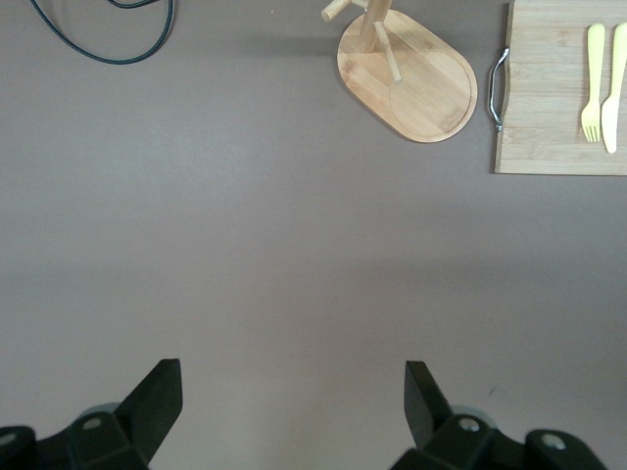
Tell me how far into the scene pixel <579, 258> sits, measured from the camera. 59.3 cm
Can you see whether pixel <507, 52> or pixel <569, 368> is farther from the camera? Pixel <569, 368>
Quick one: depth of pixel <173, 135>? 57.1 cm
